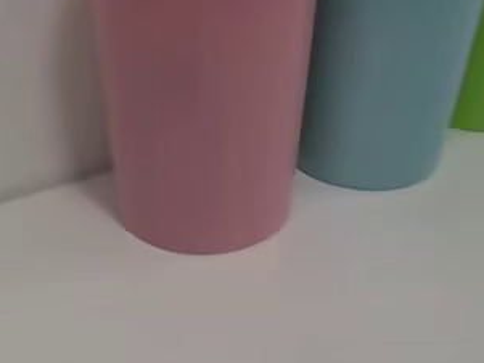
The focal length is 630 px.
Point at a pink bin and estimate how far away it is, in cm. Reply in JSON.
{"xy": [203, 44], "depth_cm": 38.7}
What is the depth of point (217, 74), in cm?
40.1
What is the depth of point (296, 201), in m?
0.55
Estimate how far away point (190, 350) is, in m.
0.41
